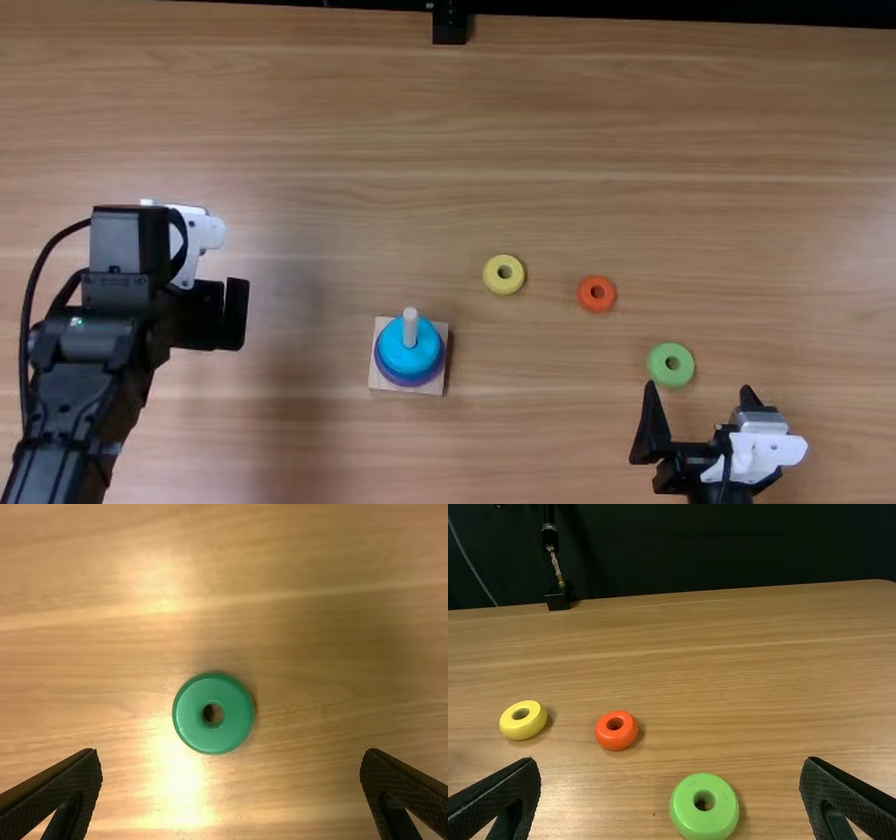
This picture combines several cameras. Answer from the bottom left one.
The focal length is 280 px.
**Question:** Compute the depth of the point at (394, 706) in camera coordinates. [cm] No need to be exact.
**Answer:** 20 cm

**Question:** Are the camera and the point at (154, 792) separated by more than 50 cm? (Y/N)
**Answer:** N

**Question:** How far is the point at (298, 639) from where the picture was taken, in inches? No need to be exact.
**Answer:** 8 in

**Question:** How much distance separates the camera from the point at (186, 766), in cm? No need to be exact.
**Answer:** 21 cm

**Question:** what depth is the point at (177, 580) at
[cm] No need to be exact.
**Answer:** 21 cm

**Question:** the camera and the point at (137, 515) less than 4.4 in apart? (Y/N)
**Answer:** N

